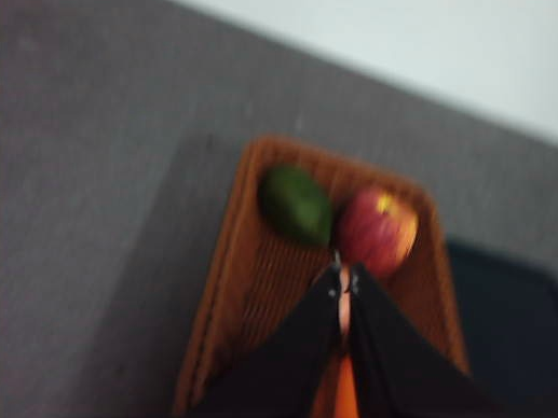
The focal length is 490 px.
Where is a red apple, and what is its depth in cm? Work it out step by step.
Location: (377, 224)
Edge pixels: (342, 214), (410, 248)
Span in pixels = sqrt((410 - 342)**2 + (248 - 214)**2) = 76 px
Actual span ~ 6.6 cm
Distance = focal length * actual span / span in pixels = 490 * 6.6 / 76 = 42.6 cm
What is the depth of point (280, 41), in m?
0.74
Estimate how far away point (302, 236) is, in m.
0.43
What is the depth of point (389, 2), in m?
0.70
